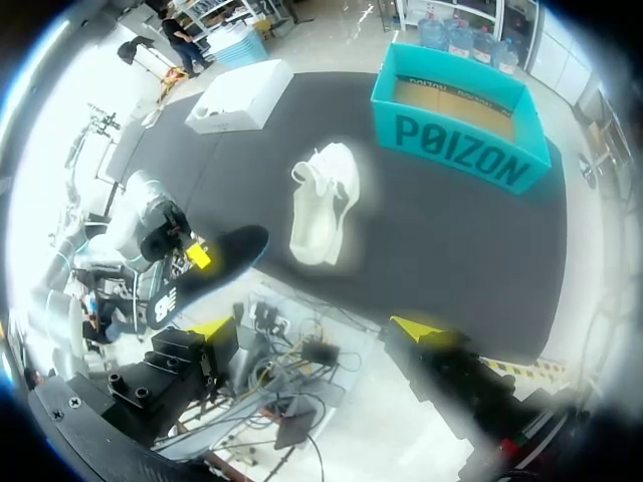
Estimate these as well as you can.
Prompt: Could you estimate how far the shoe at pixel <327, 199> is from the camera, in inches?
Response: 15.1 in

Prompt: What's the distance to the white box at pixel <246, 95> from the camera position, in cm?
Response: 54.1 cm

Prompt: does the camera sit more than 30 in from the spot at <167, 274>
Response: yep

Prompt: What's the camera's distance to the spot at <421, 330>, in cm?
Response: 8.4 cm

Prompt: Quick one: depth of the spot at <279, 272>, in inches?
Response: 19.7 in

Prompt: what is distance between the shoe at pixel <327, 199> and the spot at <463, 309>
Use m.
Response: 0.366 m

